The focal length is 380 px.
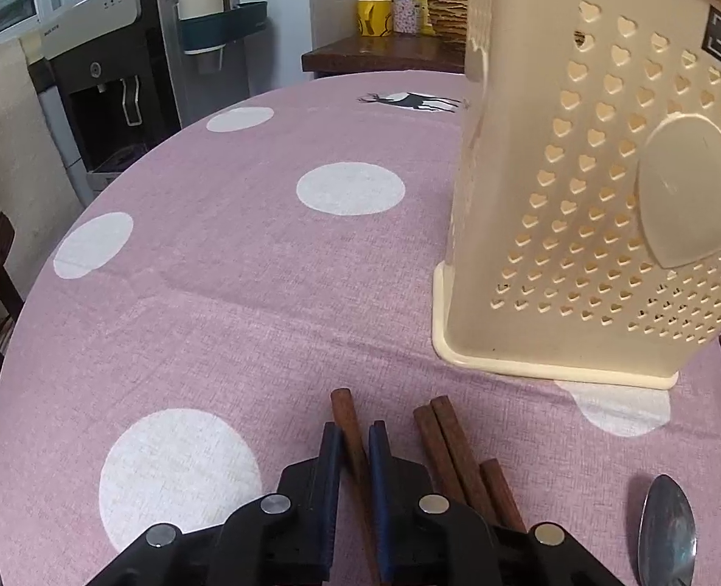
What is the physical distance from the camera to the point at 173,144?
1.033 feet

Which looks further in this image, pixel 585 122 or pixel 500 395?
pixel 500 395

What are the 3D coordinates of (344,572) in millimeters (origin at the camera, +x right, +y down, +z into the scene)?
(-5, 87, 93)

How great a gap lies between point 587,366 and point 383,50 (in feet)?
2.29

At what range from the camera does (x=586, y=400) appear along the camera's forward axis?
0.434 feet

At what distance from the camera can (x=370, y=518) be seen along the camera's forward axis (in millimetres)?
103

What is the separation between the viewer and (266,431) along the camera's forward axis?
0.13 meters

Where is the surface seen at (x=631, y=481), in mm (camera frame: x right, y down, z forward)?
(111, 72, 106)

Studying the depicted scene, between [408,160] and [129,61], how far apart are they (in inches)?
21.95

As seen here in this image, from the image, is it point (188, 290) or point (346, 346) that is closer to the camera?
point (346, 346)

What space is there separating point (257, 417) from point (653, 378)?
17.9cm

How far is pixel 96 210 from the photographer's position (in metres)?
0.24

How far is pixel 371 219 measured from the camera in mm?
213

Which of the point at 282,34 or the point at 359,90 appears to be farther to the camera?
the point at 282,34

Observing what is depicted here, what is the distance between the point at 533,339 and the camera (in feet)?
0.43

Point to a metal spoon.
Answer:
(668, 538)

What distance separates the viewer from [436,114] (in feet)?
1.12

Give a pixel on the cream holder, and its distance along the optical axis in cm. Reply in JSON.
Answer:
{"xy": [622, 185], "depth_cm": 7.6}

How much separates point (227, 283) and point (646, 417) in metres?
0.21
